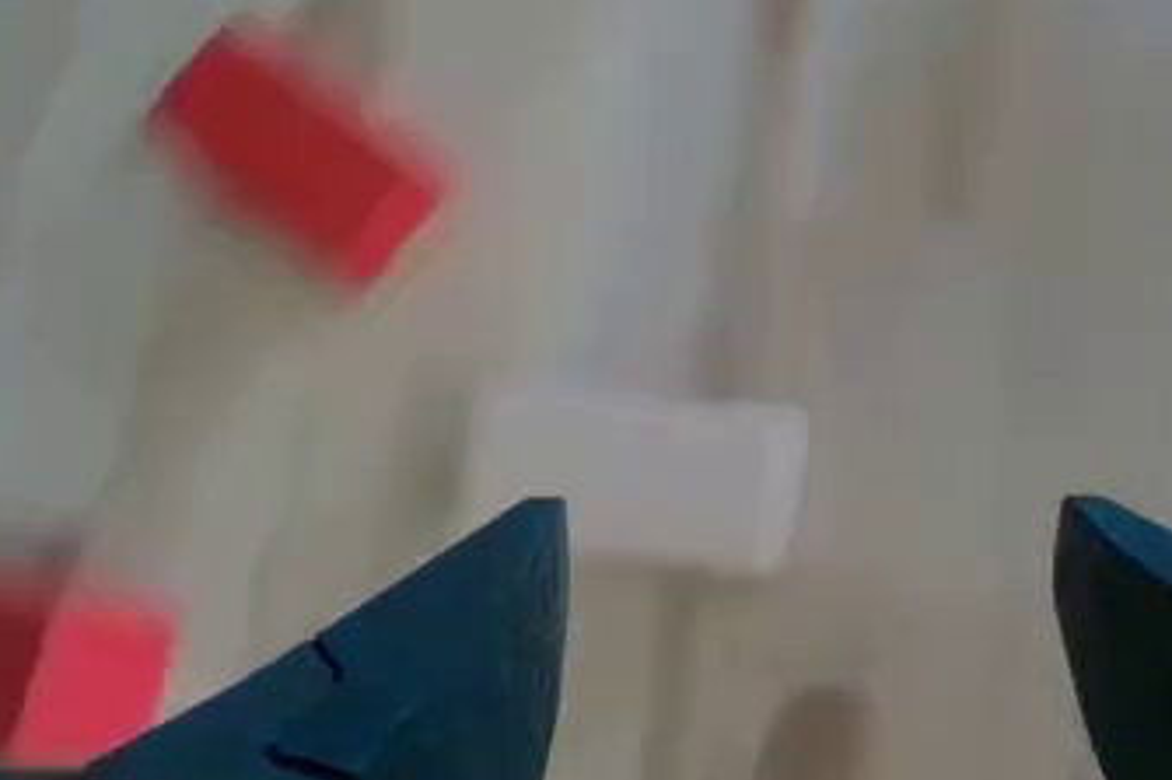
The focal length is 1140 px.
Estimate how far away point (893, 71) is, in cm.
23.9
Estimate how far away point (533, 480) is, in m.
0.212
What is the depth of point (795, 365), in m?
0.226
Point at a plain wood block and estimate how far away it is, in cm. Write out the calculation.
Pixel: (638, 477)
Edge pixels: (470, 457), (800, 498)
Apparent size = √((800 − 470)² + (498 − 457)²) = 333 px
True size ≈ 6.2 cm
Depth = focal length × true size / apparent size = 1140 × 6.2 / 333 = 21.2 cm
